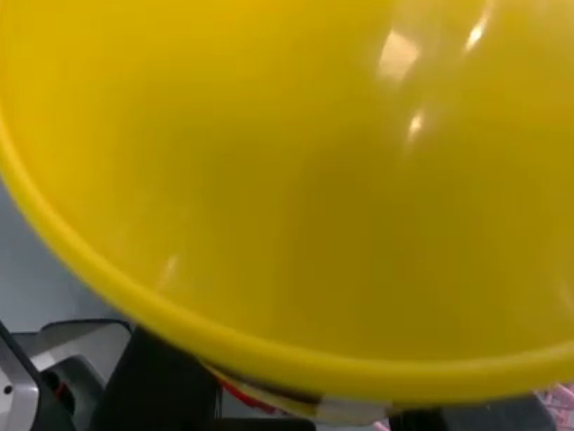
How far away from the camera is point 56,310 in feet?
3.500

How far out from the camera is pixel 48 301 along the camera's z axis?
107.1cm

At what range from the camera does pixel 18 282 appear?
1.080 m

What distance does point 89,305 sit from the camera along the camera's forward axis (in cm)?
108.0
